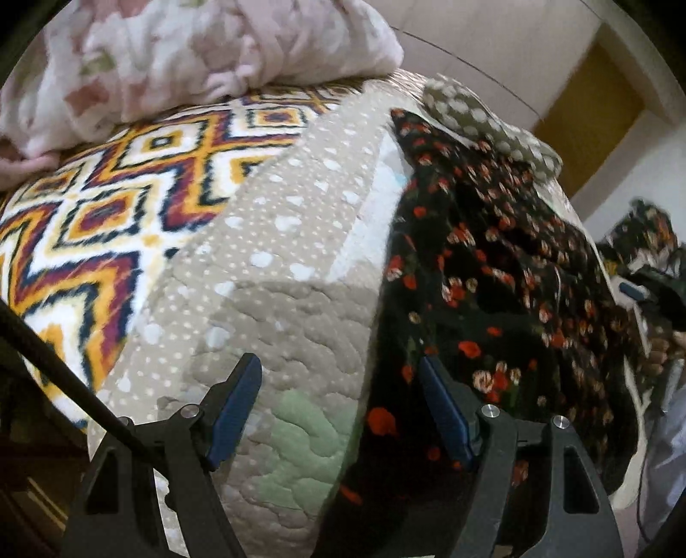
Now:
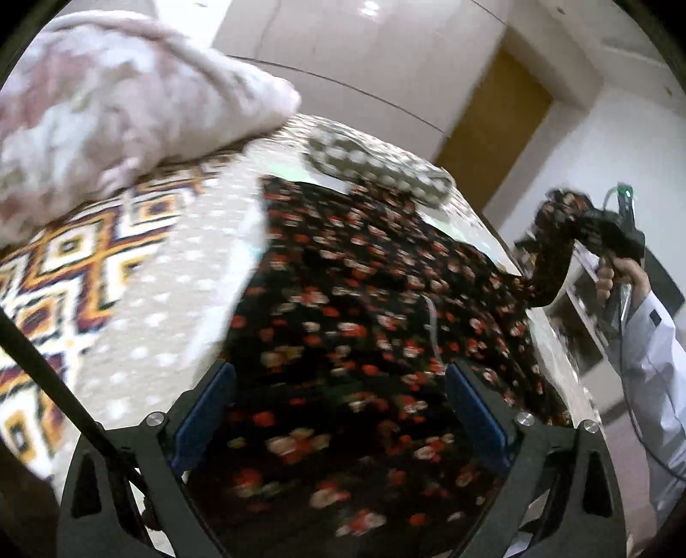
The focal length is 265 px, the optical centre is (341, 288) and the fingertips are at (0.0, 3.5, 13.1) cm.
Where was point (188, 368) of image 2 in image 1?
[334, 286]
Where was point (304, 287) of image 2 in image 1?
[456, 223]
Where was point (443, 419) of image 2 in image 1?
[572, 393]
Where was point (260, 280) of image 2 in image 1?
[424, 200]
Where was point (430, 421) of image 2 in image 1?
[560, 390]
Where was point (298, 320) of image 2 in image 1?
[462, 254]
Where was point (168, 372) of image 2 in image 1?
[303, 289]
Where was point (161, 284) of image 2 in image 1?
[293, 186]
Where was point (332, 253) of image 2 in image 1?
[482, 194]
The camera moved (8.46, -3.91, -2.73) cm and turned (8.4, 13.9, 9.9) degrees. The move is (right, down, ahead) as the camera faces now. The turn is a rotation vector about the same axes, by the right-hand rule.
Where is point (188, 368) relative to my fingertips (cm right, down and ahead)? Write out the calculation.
In image 1: (334, 286)
Lens distortion: too large to triangulate
Depth ≈ 18.6 cm
Right of the camera ≈ -12.7 cm
Down from the camera ≈ 6.7 cm
Offset = (right, down, depth) − fingertips = (-12.7, 6.7, 18.6) − (0.0, 3.5, 13.1) = (-12.7, 3.2, 5.5) cm
Would the fingertips close on that exact spot? no
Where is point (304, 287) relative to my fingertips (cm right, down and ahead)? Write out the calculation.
In image 1: (456, 223)
Lens distortion: too large to triangulate
Depth ≈ 28.7 cm
Right of the camera = (x − centre x) × depth / focal length = (304 − 341) × 28.7 / 265 = -4.0 cm
Down from the camera = (y − centre y) × depth / focal length = (287 − 288) × 28.7 / 265 = -0.1 cm
Offset = (right, down, depth) − fingertips = (-4.0, -0.1, 28.7) − (0.0, 3.5, 13.1) = (-4.0, -3.6, 15.6) cm
Would the fingertips close on that exact spot? no
